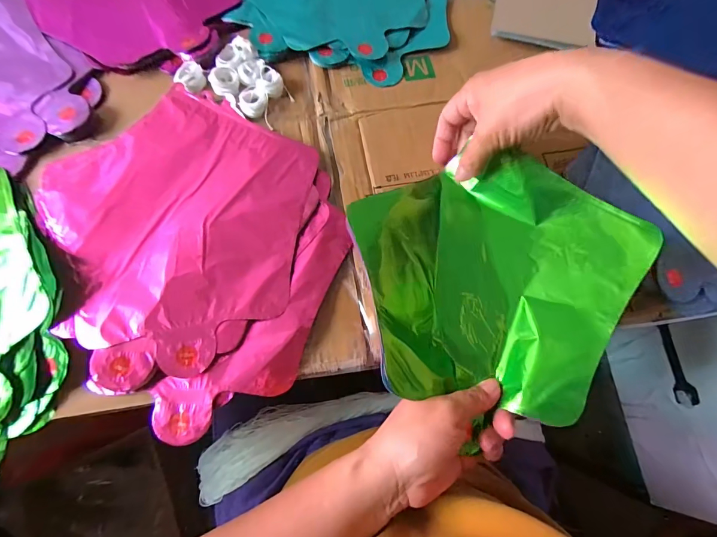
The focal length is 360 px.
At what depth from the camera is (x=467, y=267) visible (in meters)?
0.316

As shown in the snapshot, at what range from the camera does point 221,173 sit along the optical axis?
33.0 cm

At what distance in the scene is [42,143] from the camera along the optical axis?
13.54 inches

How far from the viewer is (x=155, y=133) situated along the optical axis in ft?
1.133

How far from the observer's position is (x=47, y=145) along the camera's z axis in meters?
0.344

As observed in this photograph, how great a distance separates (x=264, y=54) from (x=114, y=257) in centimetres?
25.2

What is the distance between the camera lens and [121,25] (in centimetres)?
39.3

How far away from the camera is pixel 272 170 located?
12.97 inches

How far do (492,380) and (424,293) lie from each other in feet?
0.287

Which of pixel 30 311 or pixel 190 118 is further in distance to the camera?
pixel 190 118

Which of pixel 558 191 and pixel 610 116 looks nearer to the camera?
pixel 610 116

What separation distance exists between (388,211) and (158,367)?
0.739 feet

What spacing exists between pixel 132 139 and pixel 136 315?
17.9 centimetres

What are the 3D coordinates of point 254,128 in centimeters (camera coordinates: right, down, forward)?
(-10.2, -13.7, 35.2)

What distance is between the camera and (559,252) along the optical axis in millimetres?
295

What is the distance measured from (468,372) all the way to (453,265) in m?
0.091

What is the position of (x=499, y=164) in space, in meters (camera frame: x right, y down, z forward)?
(0.124, -0.092, 0.318)

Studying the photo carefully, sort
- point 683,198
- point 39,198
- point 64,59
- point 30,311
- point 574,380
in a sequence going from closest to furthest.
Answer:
point 683,198, point 574,380, point 30,311, point 39,198, point 64,59

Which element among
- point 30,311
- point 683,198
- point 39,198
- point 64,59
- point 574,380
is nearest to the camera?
point 683,198

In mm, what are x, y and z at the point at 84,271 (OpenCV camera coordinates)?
(-229, 3, 300)

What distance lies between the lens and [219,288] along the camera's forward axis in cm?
29.6

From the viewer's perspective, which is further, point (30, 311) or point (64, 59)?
point (64, 59)

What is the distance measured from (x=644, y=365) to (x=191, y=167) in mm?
658
